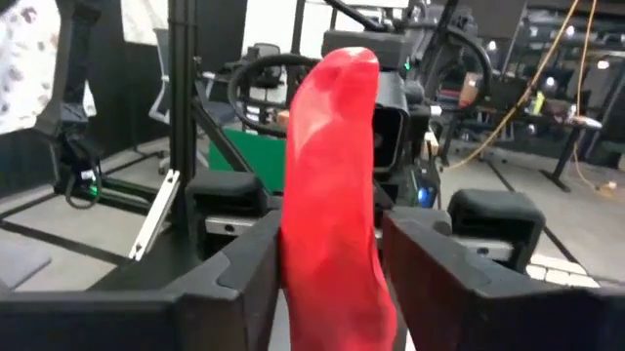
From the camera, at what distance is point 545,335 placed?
44 mm

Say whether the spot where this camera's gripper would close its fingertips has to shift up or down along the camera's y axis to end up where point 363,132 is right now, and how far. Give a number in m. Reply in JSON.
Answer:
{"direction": "up", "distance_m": 0.030}

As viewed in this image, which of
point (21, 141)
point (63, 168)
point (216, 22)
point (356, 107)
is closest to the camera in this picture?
point (356, 107)

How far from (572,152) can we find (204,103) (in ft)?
15.77

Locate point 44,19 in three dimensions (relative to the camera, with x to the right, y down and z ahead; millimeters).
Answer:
(-1676, -966, 1983)

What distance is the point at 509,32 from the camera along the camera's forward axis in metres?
3.71

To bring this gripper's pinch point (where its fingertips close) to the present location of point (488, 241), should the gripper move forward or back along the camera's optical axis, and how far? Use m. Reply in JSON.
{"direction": "forward", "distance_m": 0.056}

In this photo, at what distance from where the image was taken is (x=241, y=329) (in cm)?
6.1

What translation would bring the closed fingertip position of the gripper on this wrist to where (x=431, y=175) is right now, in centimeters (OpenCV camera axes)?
(76.8, -0.3, 195.7)

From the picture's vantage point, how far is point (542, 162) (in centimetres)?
392.7

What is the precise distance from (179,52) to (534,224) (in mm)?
493

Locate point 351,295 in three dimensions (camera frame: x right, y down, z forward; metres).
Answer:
(0.011, 0.034, 0.089)

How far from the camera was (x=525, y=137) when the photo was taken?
3874mm

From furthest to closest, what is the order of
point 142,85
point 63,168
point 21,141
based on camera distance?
point 142,85
point 21,141
point 63,168

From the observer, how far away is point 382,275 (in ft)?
0.30

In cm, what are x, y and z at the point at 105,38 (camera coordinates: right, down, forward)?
(-167.8, -110.5, 257.7)

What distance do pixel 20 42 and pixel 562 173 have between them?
5348mm

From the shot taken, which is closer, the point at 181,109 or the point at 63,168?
the point at 181,109

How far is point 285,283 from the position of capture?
0.301 feet

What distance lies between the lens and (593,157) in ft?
13.65

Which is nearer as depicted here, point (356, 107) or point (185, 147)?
point (356, 107)

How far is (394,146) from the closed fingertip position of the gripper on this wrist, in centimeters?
8.2

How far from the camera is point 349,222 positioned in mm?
87

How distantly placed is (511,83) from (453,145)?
0.99 m

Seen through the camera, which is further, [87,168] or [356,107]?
[87,168]

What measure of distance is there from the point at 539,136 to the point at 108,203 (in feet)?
14.94

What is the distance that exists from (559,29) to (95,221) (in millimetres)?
4967
